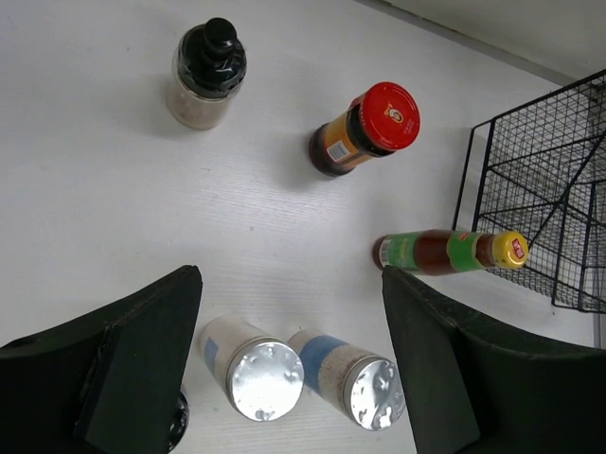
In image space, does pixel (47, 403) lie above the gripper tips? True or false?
False.
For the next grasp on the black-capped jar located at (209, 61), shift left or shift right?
The black-capped jar located at (209, 61)? left.
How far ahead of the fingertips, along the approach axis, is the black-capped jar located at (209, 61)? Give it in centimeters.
Approximately 21.5 cm.
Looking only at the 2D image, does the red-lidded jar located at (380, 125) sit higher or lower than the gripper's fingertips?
In the 2D image, the red-lidded jar located at (380, 125) appears higher than the gripper's fingertips.
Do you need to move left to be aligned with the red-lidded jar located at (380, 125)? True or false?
false
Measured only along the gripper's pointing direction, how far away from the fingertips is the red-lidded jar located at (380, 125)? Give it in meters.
Still 0.210 m.
